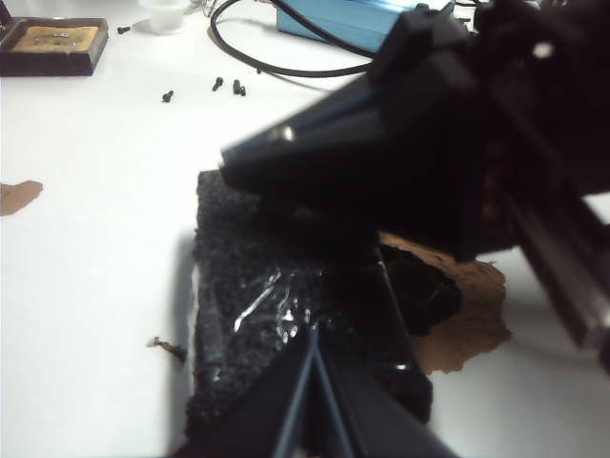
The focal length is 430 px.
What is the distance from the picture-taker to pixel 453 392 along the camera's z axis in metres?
0.16

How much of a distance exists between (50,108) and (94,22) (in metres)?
0.11

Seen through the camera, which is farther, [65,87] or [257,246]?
[65,87]

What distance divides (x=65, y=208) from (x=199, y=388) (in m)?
0.15

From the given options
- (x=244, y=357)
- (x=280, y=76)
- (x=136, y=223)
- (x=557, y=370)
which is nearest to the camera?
(x=244, y=357)

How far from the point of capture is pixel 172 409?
15.0 cm

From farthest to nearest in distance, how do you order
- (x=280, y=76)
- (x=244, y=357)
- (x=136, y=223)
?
(x=280, y=76)
(x=136, y=223)
(x=244, y=357)

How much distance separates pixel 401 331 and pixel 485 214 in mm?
40

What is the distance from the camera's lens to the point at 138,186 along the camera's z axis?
8.94 inches

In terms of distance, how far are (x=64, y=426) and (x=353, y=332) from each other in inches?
4.04

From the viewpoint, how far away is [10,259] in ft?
0.62

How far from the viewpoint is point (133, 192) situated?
224 mm

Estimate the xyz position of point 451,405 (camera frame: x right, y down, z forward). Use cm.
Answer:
(5.1, 6.4, 16.0)

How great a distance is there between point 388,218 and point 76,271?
14.1 centimetres

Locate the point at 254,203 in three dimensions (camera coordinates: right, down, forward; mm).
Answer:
(-21, -10, 155)

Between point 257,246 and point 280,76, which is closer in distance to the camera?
point 257,246

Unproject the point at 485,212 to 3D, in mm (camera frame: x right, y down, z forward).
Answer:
(43, -5, 109)

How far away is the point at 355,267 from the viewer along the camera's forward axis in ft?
0.45

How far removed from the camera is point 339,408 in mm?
72

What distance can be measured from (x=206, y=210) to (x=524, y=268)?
0.15m

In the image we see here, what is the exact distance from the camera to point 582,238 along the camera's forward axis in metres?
0.09

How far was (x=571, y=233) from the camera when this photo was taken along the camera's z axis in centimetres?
9.1
